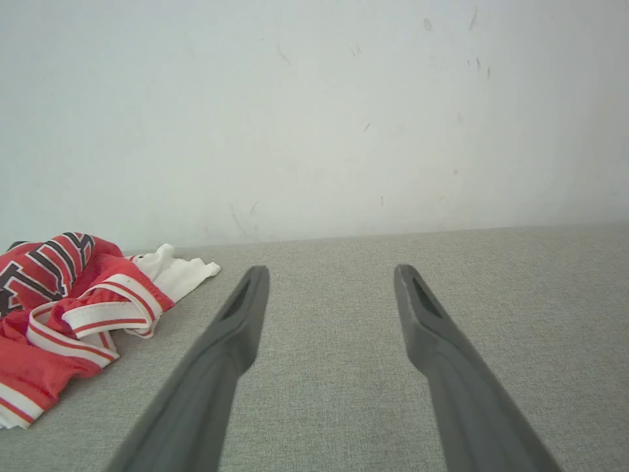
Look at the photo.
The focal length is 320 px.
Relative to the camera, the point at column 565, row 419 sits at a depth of 20cm.
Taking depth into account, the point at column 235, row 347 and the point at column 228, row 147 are 49cm apart.
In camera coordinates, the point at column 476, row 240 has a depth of 40cm.
